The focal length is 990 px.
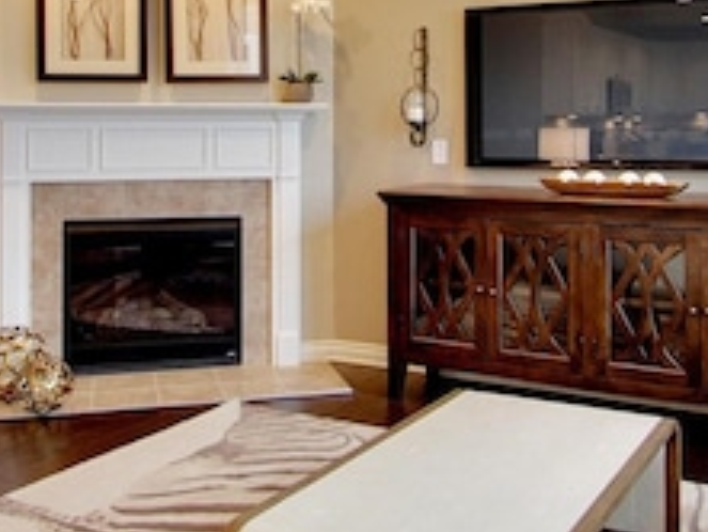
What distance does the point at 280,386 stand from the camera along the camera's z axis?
15.8ft

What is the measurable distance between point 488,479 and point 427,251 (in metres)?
2.34

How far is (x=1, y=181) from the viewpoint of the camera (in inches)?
191

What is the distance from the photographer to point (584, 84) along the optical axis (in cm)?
454

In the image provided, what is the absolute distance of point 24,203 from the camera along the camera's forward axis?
16.1 ft

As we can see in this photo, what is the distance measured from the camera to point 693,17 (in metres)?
4.26

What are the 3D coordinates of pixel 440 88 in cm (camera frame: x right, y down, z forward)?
(45, -91, 498)

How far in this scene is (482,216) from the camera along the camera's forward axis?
4.37 m

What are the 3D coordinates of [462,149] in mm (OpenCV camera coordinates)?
(555, -596, 4943)

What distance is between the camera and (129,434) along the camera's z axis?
410 centimetres

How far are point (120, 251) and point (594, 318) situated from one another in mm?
2456

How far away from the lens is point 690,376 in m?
3.92

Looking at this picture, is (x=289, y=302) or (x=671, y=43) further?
(x=289, y=302)

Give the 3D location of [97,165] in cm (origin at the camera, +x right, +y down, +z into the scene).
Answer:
(-127, -51, 494)

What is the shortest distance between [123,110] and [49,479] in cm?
202

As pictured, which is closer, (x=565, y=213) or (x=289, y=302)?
(x=565, y=213)

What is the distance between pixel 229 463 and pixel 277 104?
206 cm

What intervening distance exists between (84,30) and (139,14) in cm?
28

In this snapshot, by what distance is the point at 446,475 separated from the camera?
2324 millimetres

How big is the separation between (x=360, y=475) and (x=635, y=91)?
275cm

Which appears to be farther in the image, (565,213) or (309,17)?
(309,17)
